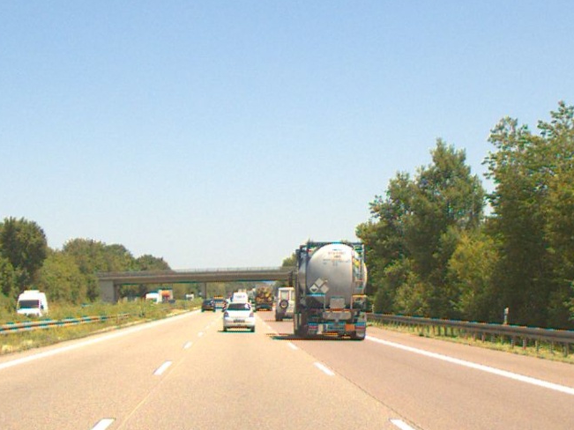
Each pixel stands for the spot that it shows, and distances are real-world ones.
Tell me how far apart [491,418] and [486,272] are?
57.4 m

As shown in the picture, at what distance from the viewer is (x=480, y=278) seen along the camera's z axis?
3061 inches

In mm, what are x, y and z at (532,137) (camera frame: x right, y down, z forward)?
(10738, -3240, 62930)

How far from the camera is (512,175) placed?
2473 inches

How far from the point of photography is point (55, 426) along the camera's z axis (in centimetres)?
1730

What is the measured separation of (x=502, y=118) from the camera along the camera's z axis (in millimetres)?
66680

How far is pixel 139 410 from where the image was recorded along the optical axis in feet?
65.3

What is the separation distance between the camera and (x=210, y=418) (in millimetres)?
18412

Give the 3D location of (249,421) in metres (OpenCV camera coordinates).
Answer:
(-0.49, 2.53, 18.21)

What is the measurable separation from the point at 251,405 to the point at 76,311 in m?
51.1

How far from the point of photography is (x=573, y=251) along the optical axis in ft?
180

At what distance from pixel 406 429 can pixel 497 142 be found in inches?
1964

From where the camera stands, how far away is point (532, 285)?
208 feet

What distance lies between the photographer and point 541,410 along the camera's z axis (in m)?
20.2

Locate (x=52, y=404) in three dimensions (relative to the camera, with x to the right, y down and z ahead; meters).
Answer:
(-3.46, 2.67, 20.80)
